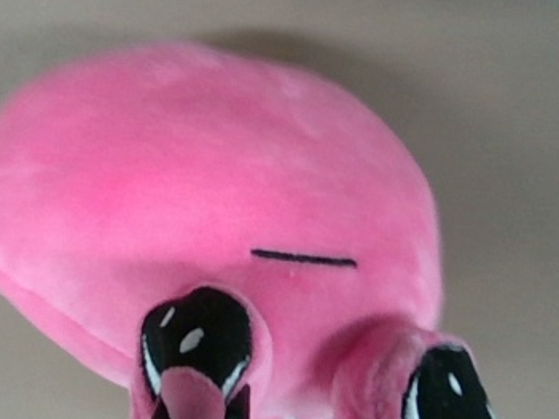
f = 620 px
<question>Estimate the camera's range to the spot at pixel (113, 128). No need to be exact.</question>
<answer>22 centimeters</answer>
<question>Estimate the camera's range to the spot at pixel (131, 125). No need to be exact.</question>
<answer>22 centimeters</answer>
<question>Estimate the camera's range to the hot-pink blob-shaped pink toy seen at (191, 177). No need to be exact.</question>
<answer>20 centimeters</answer>
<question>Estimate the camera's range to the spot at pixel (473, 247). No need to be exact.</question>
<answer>38 centimeters</answer>
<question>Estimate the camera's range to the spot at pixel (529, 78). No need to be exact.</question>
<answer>33 centimeters</answer>
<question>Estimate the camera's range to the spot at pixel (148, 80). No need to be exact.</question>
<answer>24 centimeters</answer>
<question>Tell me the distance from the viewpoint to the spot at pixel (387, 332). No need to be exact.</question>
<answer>18 centimeters</answer>
